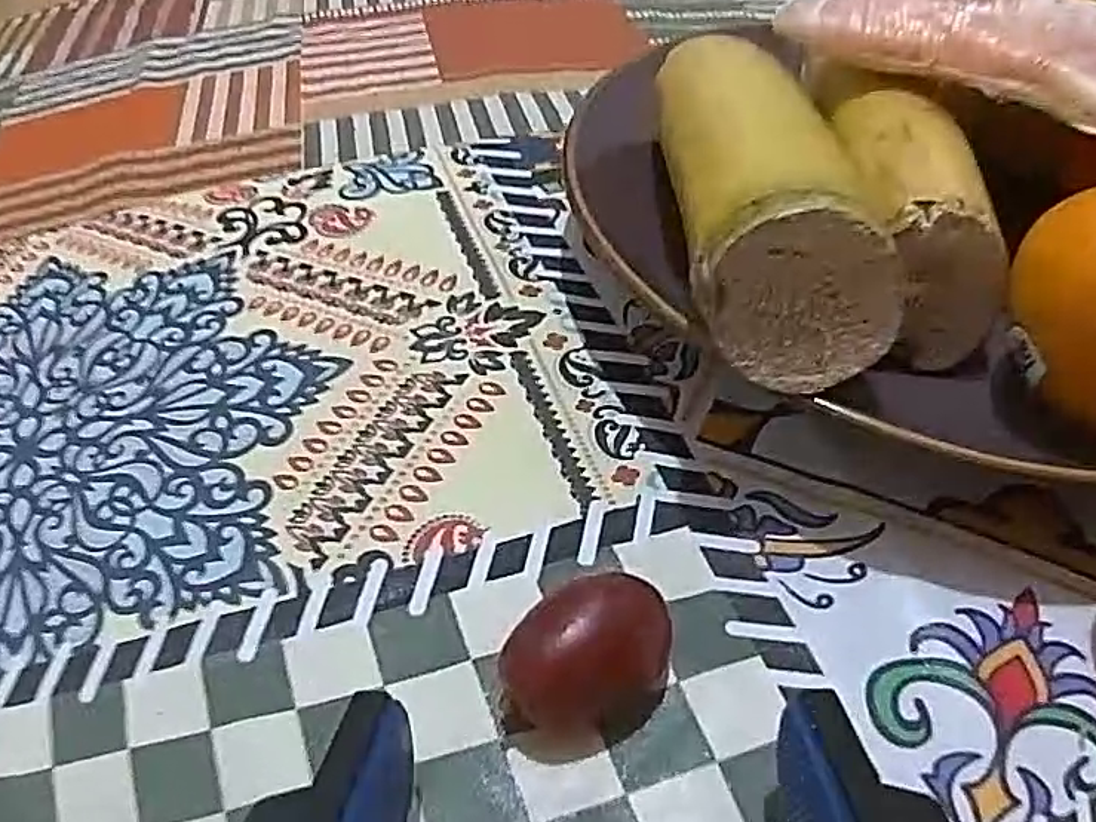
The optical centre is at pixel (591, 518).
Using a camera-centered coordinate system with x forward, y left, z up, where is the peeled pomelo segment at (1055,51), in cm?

(16.7, -10.0, 9.5)

